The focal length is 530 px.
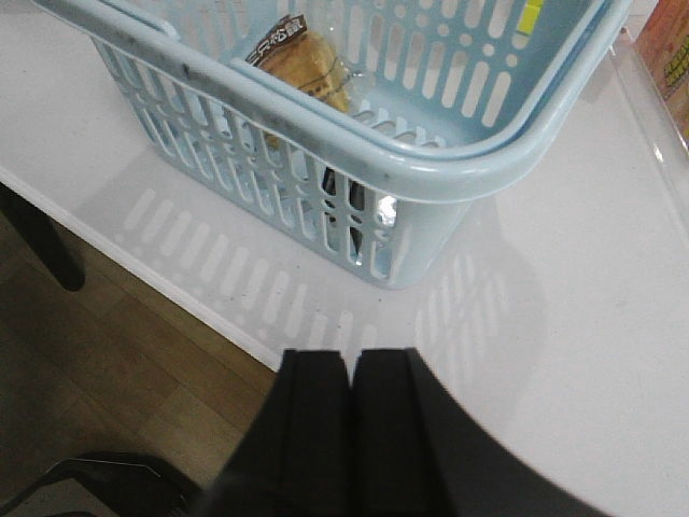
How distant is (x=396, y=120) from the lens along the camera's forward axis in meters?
0.472

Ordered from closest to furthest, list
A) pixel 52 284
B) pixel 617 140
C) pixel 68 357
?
1. pixel 617 140
2. pixel 68 357
3. pixel 52 284

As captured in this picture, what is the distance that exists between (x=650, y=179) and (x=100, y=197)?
45.8 cm

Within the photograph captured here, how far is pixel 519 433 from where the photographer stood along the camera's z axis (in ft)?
1.138

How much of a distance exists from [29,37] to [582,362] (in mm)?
574

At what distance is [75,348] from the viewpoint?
3.836 ft

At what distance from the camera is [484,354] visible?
0.373m

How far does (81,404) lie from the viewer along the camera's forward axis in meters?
1.111

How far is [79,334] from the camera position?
118.4 cm

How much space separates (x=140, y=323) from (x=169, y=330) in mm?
69

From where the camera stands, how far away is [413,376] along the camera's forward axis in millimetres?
99

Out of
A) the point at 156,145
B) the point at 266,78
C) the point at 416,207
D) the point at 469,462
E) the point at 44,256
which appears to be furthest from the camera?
the point at 44,256

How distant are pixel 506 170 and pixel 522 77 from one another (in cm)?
19.3

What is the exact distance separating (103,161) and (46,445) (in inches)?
34.17

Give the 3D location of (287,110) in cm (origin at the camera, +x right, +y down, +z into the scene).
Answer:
(-2.3, -5.9, 23.2)

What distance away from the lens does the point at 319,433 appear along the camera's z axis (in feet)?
0.277

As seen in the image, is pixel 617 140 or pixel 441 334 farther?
pixel 617 140

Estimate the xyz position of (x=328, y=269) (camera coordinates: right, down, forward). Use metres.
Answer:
(-0.009, 0.018, 0.402)

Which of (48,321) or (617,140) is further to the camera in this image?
(48,321)

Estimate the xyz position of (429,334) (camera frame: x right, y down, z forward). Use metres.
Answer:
(0.063, 0.063, 0.379)

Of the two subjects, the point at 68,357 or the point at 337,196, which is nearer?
the point at 337,196

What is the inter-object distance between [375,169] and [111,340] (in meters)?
1.115

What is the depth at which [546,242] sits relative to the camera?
419 millimetres
